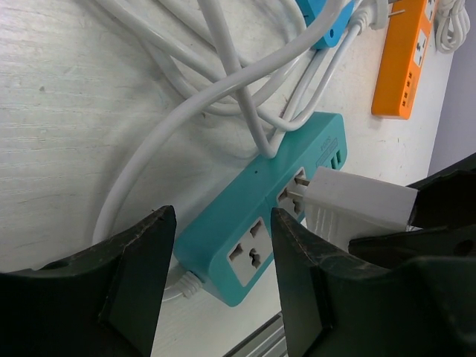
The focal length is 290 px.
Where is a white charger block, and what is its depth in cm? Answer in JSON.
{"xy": [347, 206], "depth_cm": 15.9}
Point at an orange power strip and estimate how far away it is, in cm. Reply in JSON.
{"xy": [409, 33], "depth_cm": 31.4}
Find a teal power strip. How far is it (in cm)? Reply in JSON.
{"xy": [225, 247], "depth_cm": 15.8}
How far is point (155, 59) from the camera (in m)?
0.14
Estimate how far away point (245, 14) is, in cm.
17.3
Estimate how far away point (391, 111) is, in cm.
33.0
